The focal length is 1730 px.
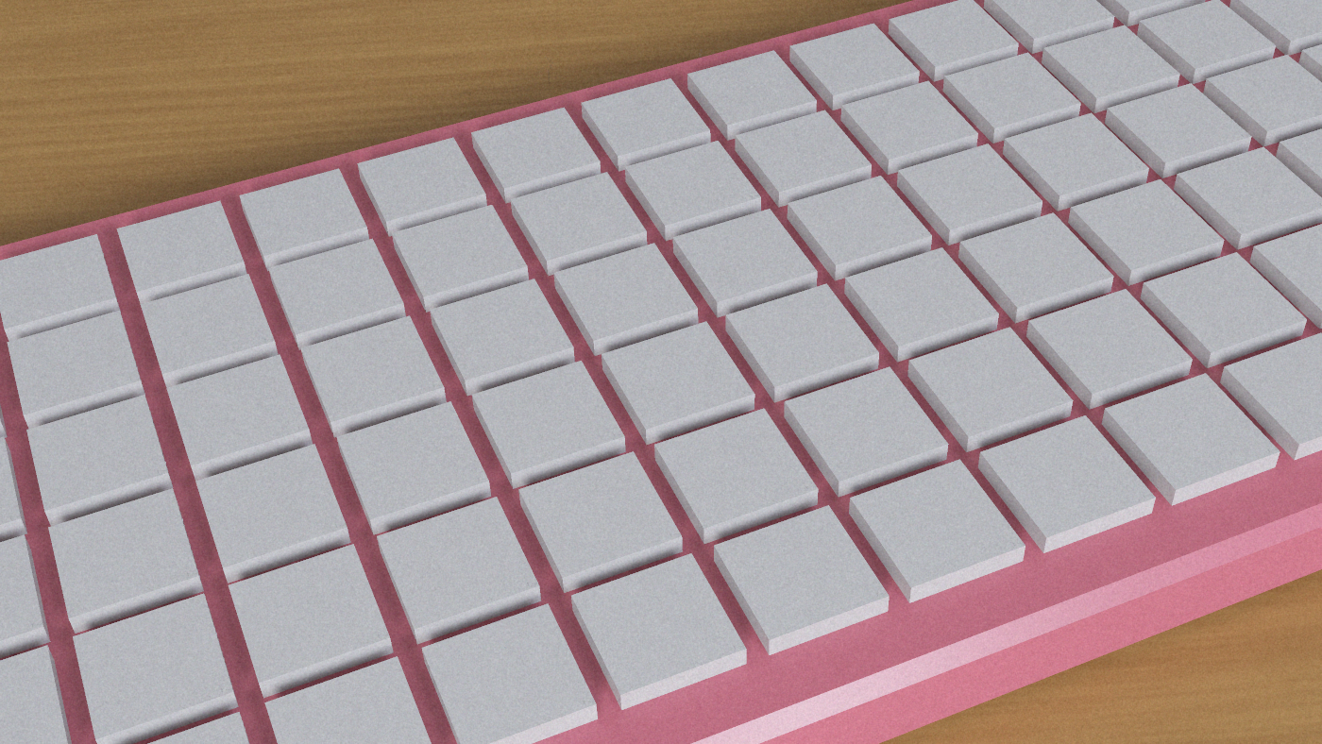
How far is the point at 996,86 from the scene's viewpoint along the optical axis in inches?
11.15

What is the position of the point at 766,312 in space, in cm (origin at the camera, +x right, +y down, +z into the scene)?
(1.5, -0.8, 24.6)

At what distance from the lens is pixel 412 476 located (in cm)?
22.5

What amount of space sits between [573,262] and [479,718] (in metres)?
0.082

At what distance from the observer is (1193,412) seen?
0.229m

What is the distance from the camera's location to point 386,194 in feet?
0.879

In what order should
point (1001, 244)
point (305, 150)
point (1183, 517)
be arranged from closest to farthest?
1. point (1183, 517)
2. point (1001, 244)
3. point (305, 150)

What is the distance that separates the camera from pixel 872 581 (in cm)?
21.0

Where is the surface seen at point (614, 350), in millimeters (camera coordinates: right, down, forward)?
(-7, -3, 241)

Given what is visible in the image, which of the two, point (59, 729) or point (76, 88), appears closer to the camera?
point (59, 729)

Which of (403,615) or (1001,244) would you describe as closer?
(403,615)

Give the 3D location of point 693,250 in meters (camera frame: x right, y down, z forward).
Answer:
(0.005, -0.018, 0.256)

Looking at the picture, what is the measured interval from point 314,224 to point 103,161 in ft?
0.207

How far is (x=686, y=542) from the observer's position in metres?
0.220

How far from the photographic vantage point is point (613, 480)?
0.734ft

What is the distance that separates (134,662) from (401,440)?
45 mm

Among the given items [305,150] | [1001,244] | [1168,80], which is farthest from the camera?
[305,150]

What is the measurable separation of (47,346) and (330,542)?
57mm

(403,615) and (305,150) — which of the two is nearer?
(403,615)

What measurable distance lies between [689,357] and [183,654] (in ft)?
0.256

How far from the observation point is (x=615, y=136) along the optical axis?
0.908ft

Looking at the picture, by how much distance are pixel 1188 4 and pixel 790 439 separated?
126mm

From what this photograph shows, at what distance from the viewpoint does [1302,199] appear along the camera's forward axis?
26.0 centimetres
